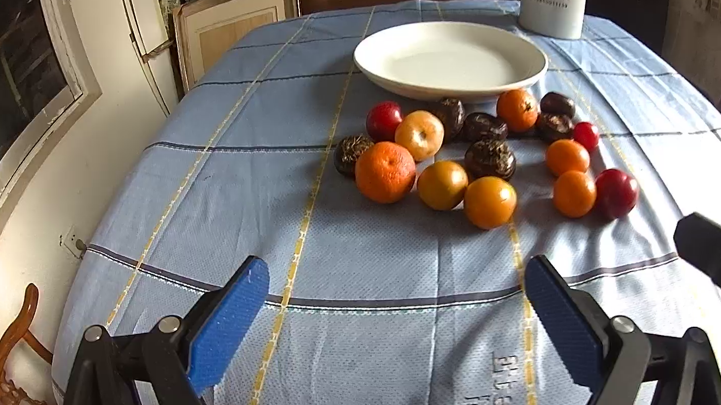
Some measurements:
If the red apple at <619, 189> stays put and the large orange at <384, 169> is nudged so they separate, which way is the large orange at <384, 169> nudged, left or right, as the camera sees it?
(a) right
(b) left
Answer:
b
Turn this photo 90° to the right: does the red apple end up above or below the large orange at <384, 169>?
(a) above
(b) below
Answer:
b
